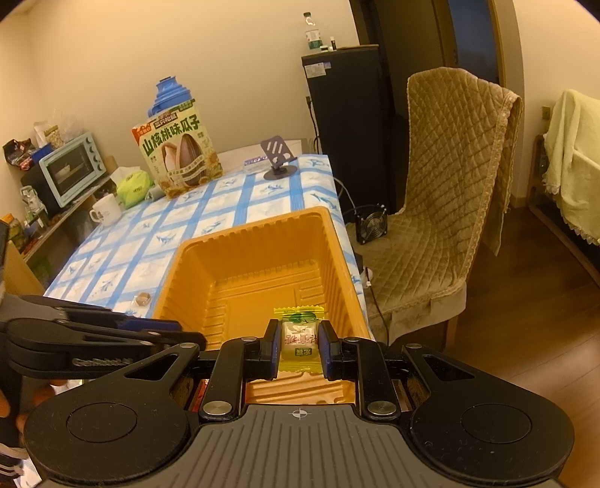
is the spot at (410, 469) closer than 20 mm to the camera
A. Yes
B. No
B
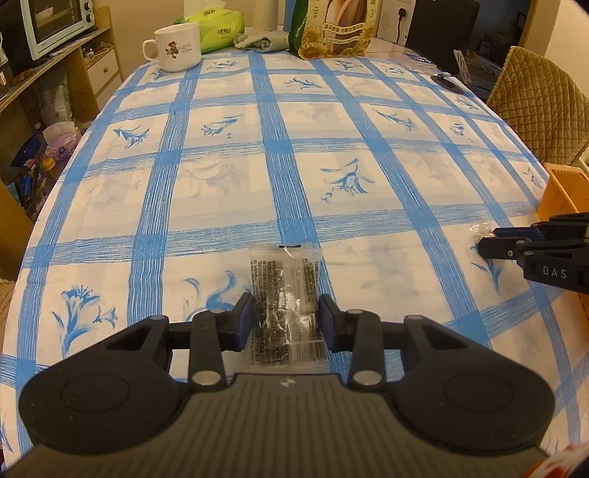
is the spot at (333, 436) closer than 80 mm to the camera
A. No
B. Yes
B
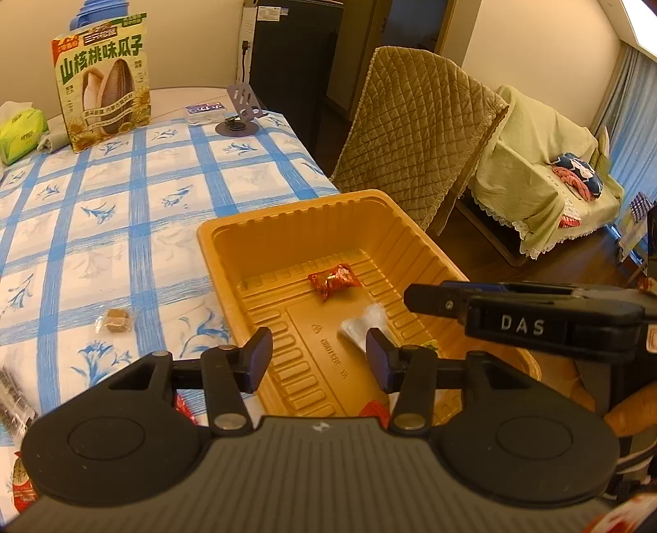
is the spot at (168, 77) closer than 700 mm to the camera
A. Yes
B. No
B
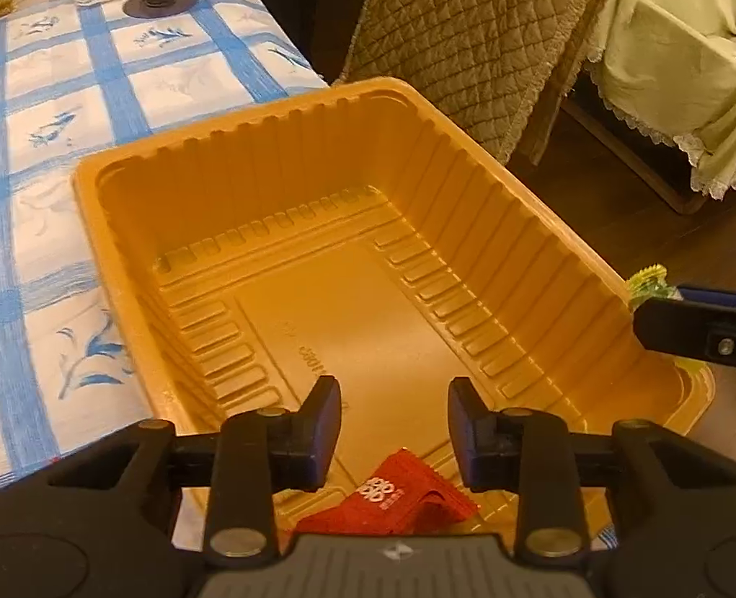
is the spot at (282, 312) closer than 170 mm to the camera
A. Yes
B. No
B
